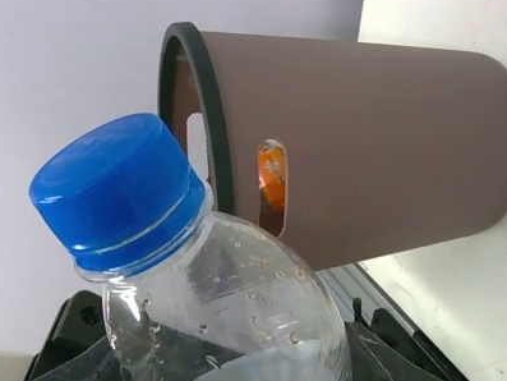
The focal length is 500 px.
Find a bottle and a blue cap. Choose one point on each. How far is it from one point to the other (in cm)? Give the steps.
Bottle: pixel (226, 330), depth ≈ 11.2 cm
Blue cap: pixel (119, 196), depth ≈ 9.7 cm
Gap in the image plane ≈ 3.4 cm
Depth gap = 11.2 − 9.7 = 1.5 cm
Distance = √(gap in the image plane² + depth gap²) = √(3.4² + 1.5²) = 3.7 cm
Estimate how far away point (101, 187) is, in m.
0.095
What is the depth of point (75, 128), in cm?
56.0
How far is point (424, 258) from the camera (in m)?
0.509
